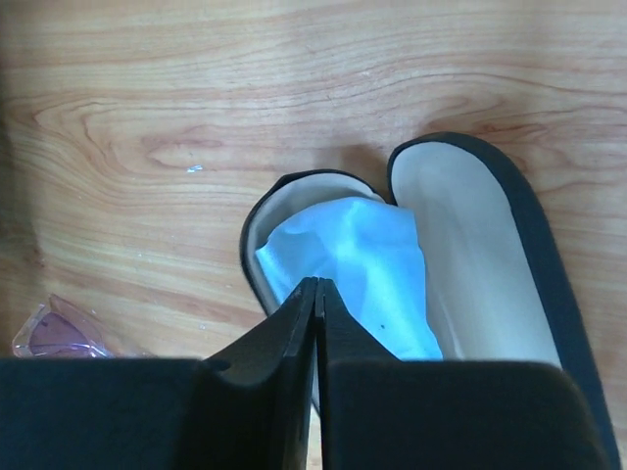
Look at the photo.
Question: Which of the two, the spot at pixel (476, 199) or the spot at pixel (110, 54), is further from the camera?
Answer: The spot at pixel (110, 54) is further away.

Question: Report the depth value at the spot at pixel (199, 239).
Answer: 22.5 cm or so.

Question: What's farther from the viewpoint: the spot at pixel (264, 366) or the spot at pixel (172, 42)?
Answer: It would be the spot at pixel (172, 42).

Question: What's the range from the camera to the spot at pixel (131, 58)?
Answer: The depth is 19.2 cm.

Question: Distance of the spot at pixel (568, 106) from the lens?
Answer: It's about 12.4 cm away.

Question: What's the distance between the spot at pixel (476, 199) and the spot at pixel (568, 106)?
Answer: Straight line: 3.9 cm.

